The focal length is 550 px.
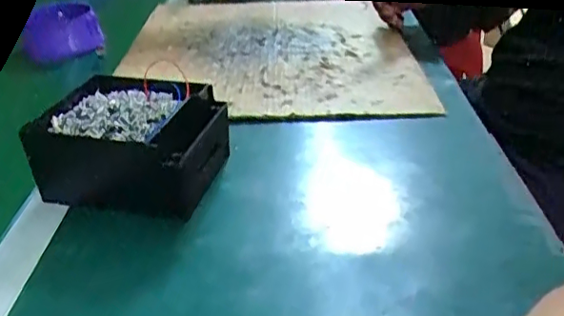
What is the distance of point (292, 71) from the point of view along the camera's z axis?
773 millimetres

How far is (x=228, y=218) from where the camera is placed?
480 mm

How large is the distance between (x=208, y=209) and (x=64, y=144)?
0.135m

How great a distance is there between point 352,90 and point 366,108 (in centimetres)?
6.8

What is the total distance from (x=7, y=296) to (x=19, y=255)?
0.047 m

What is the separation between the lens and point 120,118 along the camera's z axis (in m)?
0.479

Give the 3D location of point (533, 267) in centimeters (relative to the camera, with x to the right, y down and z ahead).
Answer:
(19.3, 8.4, 42.5)

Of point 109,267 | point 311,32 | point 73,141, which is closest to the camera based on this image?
point 109,267

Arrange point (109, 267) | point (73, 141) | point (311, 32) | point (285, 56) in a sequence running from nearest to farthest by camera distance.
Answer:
point (109, 267), point (73, 141), point (285, 56), point (311, 32)

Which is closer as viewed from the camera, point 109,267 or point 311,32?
point 109,267

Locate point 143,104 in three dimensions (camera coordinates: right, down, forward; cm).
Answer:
(-12.6, -4.9, 50.3)

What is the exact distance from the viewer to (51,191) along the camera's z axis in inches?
19.12

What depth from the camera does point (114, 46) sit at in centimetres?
82.6

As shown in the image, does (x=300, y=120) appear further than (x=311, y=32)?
No

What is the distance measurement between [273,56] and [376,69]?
0.158 metres

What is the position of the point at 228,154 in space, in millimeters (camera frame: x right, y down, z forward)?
(-54, -3, 551)

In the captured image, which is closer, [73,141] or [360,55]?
[73,141]

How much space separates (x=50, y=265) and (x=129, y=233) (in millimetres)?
63

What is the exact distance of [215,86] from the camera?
2.431 ft

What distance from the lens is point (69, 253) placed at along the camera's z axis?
43.2 centimetres

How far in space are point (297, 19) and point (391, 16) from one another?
18.4 centimetres

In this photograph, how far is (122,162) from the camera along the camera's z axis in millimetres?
458

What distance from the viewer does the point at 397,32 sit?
1.010 meters
